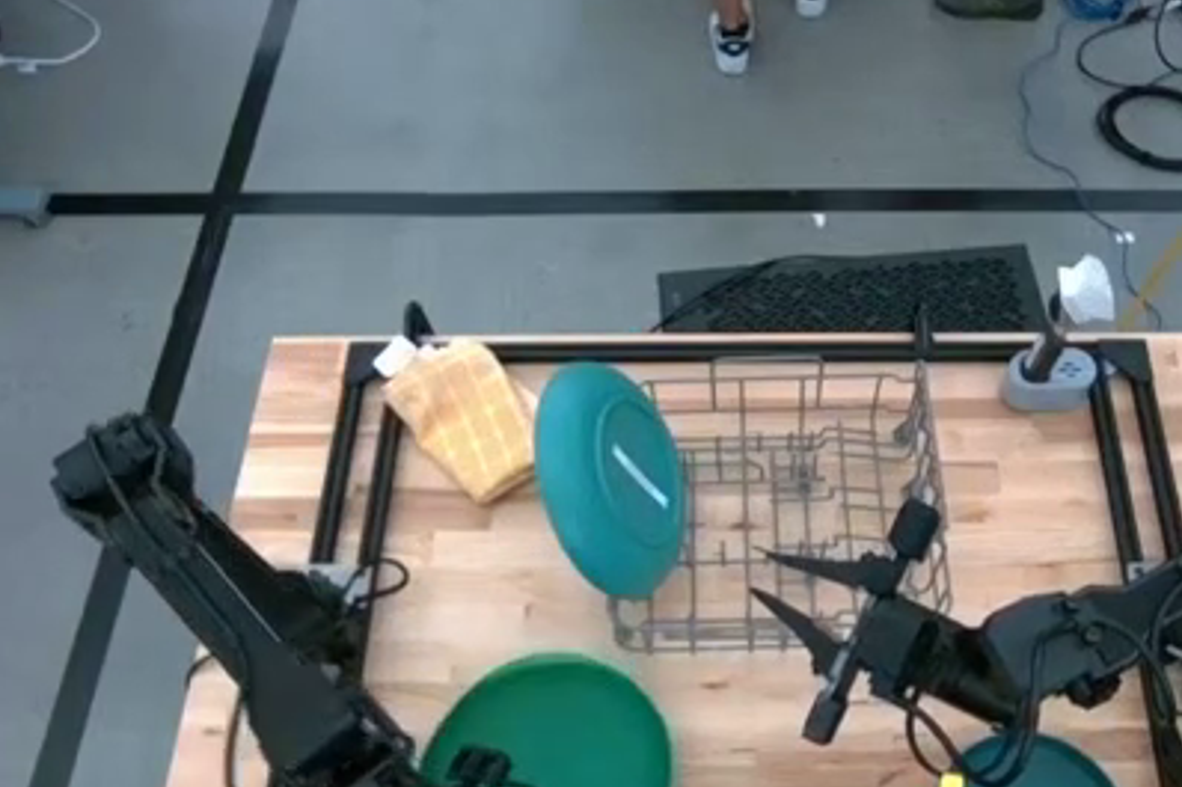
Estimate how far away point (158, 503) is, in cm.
66.0
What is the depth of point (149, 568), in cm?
65.5
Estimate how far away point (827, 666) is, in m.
0.668
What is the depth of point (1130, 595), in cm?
66.5
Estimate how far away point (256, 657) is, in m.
0.673
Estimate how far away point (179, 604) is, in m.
0.660
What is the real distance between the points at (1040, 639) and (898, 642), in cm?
8.6
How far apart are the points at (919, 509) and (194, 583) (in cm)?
51.0
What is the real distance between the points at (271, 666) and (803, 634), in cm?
38.0
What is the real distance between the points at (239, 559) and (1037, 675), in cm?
66.3
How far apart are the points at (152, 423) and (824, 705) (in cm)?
54.4
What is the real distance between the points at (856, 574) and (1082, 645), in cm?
15.5
